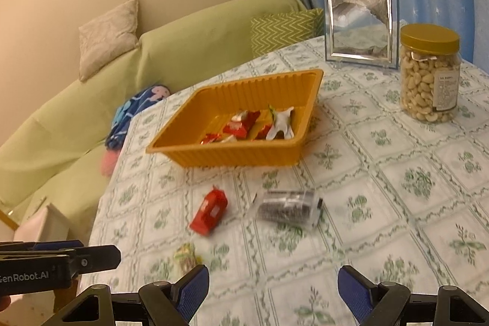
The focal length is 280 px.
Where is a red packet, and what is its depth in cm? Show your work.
Pixel: (210, 212)
Edges: (198, 234), (223, 190)
Apparent size = sqrt((223 - 198)^2 + (234 - 190)^2) = 51 px
Physical size ≈ 6.6 cm
Depth = focal length * physical size / apparent size = 280 * 6.6 / 51 = 36.2 cm
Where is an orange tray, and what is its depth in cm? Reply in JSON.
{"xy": [184, 159], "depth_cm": 44.6}
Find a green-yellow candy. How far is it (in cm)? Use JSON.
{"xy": [185, 257], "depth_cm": 31.5}
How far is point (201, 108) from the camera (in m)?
0.540
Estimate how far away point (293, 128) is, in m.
0.457
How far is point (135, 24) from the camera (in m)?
1.261
